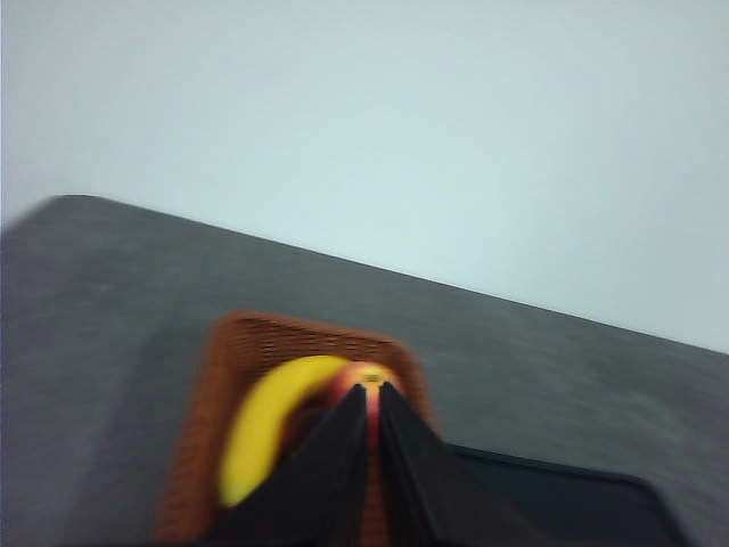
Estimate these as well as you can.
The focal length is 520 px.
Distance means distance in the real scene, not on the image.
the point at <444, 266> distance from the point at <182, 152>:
16 in
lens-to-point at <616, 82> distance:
27 in
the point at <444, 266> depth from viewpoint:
32 in
